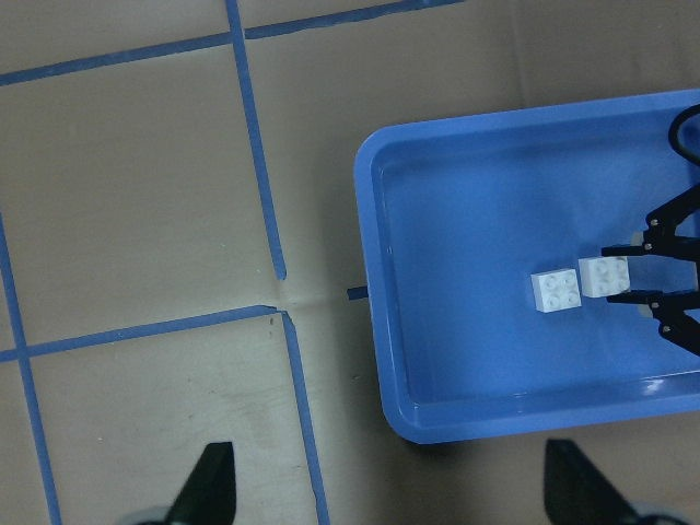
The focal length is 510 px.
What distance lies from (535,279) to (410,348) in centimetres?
12.3

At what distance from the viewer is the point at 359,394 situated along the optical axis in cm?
45.3

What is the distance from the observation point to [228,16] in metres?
0.44

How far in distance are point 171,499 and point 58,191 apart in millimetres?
294

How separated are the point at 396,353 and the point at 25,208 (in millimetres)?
352

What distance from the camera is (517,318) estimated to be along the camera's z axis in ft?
1.48

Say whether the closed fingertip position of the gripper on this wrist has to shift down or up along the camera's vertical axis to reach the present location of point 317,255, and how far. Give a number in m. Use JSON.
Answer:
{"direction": "up", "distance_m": 0.064}

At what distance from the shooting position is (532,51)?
0.44 metres

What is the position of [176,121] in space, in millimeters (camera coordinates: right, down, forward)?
(-157, -123, 445)

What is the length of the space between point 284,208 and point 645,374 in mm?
355

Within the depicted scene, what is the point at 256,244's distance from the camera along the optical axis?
44.9cm

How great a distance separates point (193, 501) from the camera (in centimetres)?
11.3

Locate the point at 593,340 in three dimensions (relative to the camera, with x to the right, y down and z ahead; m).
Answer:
(0.213, 0.071, 0.451)

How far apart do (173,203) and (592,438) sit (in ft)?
1.41

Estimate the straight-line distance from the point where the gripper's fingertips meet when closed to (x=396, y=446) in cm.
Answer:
31.5

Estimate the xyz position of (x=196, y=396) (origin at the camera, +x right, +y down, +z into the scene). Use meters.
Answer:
(-0.142, 0.121, 0.454)

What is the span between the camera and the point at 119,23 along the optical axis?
1.448 feet

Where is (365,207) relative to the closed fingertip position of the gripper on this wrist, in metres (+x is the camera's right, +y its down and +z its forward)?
(-0.003, -0.103, 0.255)

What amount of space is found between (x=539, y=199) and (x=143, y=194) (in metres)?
0.35

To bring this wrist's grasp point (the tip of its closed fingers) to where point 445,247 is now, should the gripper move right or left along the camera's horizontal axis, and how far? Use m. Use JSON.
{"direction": "right", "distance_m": 0.069}

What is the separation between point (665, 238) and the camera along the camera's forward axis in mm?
377

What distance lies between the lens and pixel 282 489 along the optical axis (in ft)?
1.50
